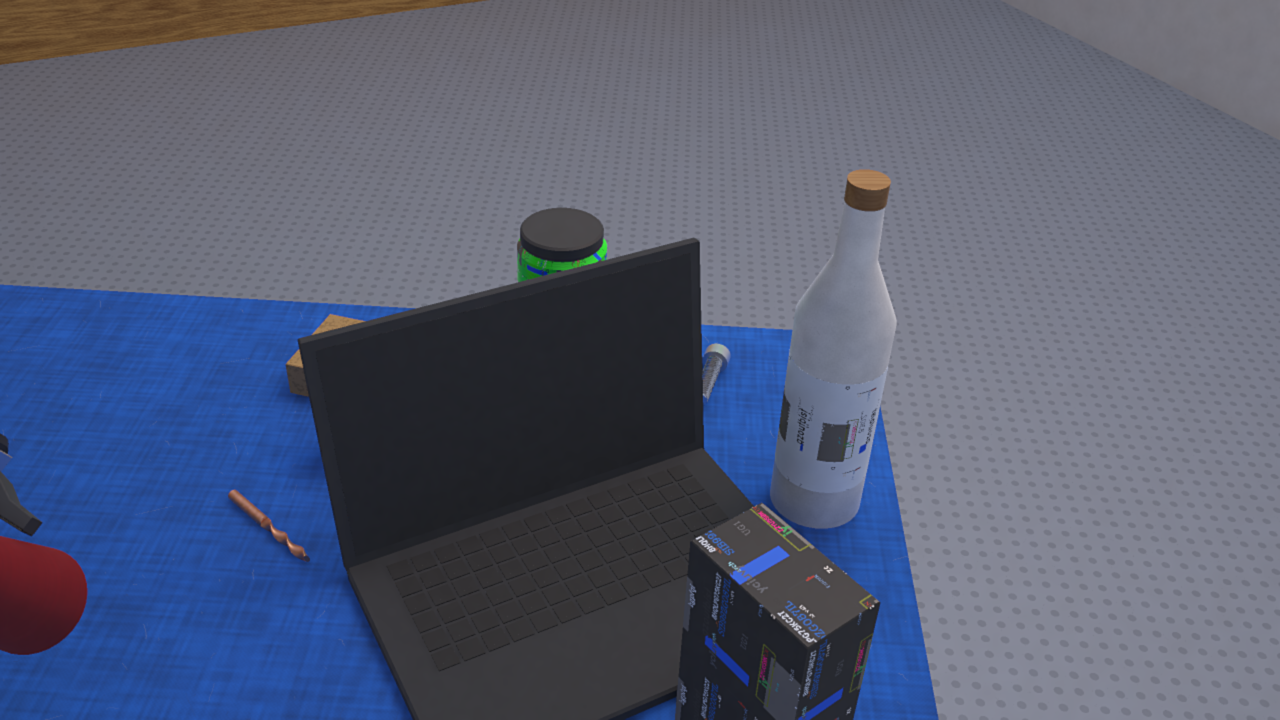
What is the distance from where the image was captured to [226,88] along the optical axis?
3800mm

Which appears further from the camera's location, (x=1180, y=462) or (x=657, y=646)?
(x=1180, y=462)

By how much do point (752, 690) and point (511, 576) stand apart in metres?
0.252

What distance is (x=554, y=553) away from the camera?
3.003 ft

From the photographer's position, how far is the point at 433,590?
0.881 meters

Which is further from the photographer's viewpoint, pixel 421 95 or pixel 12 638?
pixel 421 95

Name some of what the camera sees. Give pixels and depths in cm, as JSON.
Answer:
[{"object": "bolt", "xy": [712, 367], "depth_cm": 110.6}, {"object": "bottle", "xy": [836, 369], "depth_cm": 87.0}]

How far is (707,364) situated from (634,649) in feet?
1.121

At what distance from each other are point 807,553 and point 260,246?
2.608m

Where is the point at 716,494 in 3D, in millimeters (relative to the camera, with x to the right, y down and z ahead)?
(64, 112, 977)

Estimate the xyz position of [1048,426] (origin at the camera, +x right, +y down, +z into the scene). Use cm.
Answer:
(89.0, 14.5, 256.4)

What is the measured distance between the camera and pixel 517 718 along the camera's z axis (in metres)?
0.794

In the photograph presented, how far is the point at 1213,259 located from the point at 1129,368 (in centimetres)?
64.3

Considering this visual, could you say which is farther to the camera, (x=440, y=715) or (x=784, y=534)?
(x=440, y=715)

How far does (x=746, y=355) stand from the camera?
115.6 centimetres

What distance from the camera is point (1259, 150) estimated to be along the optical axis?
3.711 metres

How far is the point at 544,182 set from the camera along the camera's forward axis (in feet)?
11.057

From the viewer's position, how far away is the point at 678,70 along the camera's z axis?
159.47 inches
